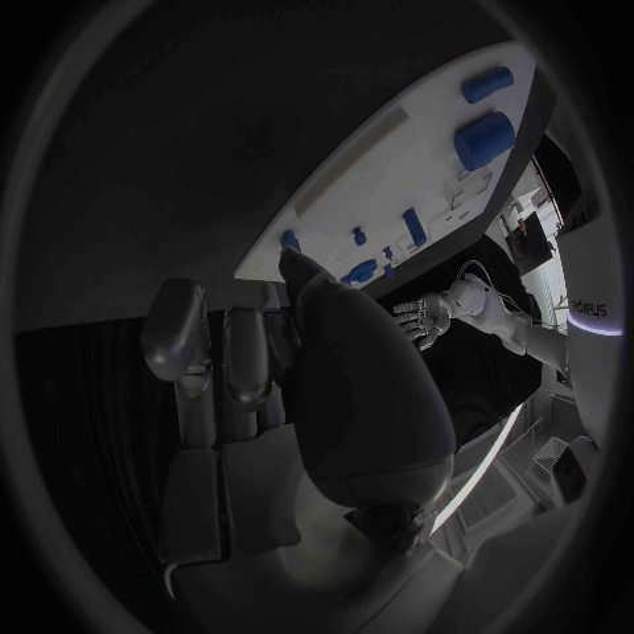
If I drew a straight line from pixel (341, 211) to the white panel @ (396, 178), how long would it be in meters? -> Around 0.057 m, point to point.
camera to the white panel @ (396, 178) distance pls
I need it in meters. -> Looks like 0.130 m.
How do pixel (367, 223) and pixel (341, 214) compare, which is closer to the camera? -> It's pixel (341, 214).
what's the real distance pixel (367, 223) to pixel (164, 263)
I need it in meters. -> Just about 0.218 m.
